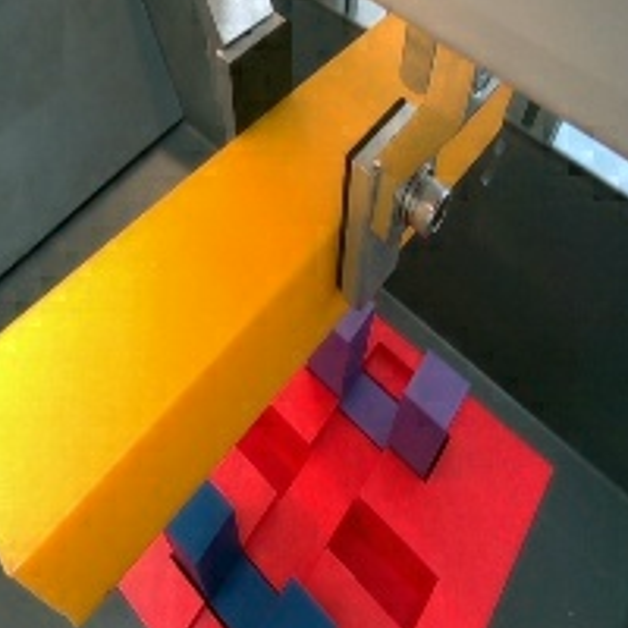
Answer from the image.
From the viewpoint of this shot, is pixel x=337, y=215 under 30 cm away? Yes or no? yes
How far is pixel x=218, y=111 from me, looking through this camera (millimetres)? 503 mm
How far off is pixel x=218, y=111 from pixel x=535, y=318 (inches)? 13.1 in
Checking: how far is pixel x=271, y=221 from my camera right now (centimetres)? 12.2 cm
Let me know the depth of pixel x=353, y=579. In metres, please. 0.299 m
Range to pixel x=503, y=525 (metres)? 0.321 m
